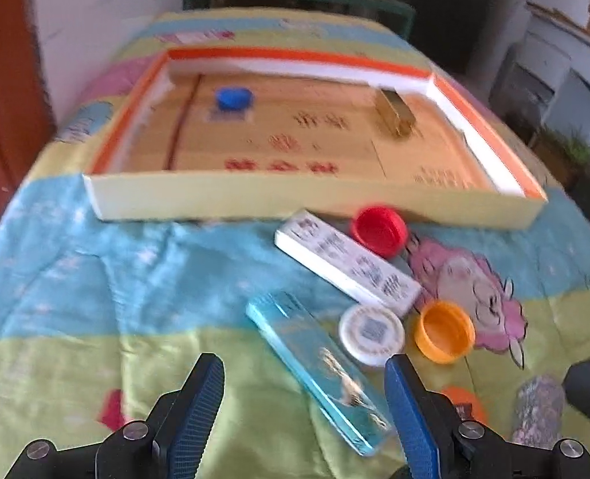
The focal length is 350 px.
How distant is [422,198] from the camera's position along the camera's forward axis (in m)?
0.20

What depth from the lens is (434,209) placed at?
20.7 cm

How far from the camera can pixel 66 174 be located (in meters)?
0.21

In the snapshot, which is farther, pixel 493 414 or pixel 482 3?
pixel 482 3

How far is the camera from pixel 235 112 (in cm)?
27.5

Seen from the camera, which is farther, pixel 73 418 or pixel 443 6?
pixel 443 6

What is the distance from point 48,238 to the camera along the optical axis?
174mm

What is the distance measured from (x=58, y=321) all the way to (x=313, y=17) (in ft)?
2.40

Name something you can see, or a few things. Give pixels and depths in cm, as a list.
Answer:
- teal box (319, 372): 13.5 cm
- quilted table (44, 289): 15.2 cm
- white cap (371, 335): 14.6 cm

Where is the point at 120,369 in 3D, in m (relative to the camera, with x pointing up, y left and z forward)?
(-0.055, 0.076, 0.131)

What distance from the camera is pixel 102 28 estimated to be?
1.199 ft

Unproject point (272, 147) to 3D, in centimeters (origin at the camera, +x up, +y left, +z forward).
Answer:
(6.6, 1.6, 24.8)

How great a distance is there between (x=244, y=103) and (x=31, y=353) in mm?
236

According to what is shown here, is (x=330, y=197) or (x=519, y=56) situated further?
(x=519, y=56)

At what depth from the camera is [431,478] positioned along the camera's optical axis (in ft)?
0.20

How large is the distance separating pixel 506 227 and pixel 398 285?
12.3cm

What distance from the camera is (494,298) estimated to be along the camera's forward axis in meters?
0.18

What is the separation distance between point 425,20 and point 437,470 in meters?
2.44
